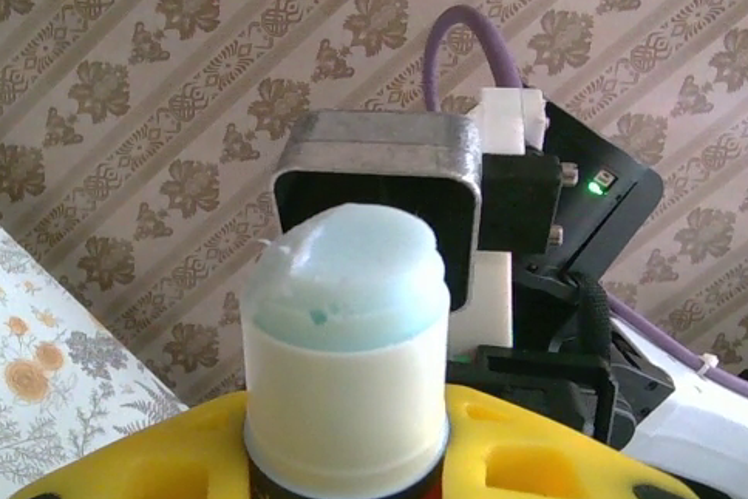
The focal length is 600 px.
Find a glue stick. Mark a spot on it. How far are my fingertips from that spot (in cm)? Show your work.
Where the fingertips would meet: at (344, 422), depth ≈ 9.4 cm
Glue stick: at (346, 300), depth ≈ 6.0 cm
Ahead = object depth - fingertip depth = 6.0 - 9.4 = -3.4 cm
Right of the fingertips ≈ 0.0 cm
Down from the fingertips ≈ -2.5 cm
Total distance = sqrt(ahead^2 + right^2 + down^2) = sqrt((-3.4)^2 + 0.0^2 + (-2.5)^2) = 4.2 cm
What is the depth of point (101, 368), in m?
0.59
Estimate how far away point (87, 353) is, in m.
0.59
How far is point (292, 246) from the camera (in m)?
0.07
